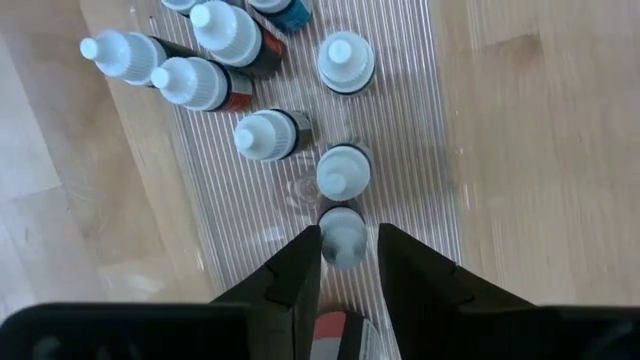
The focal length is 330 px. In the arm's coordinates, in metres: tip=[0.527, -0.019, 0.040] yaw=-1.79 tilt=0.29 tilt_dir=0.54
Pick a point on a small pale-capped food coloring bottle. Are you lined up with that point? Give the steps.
Small pale-capped food coloring bottle: pixel (343, 233)
Going straight down, the gripper lands at: (352, 239)
Gap right in the picture: about -0.001 m
Gap up in the picture: about 0.005 m
Picture right, in the arm's axes = (cos(yaw), sin(yaw)) = (cos(-1.79), sin(-1.79)) = (-0.217, -0.976)
Picture up, in the arm's axes = (-sin(yaw), cos(yaw)) = (0.976, -0.217)
Move = gap right * picture right + gap up * picture up = -0.001 * (-0.217, -0.976) + 0.005 * (0.976, -0.217) = (0.005, 0.000) m
New position = tip + move = (0.527, -0.019) + (0.005, 0.000) = (0.532, -0.019) m
Length of the move = sqrt(0.005^2 + 0.000^2) = 0.005 m
Lined up (within 0.02 m)? 0.005 < 0.02, so yes
